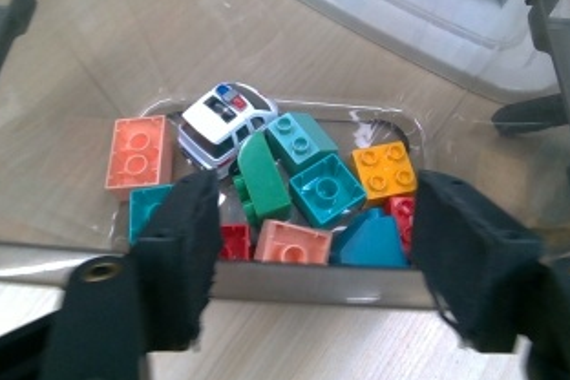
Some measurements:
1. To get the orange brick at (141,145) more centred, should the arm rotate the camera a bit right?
No
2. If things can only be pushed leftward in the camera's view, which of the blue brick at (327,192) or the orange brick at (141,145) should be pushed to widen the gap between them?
The orange brick
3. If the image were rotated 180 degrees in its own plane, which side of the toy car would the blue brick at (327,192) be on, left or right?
Left
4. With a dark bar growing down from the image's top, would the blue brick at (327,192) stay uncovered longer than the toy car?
Yes
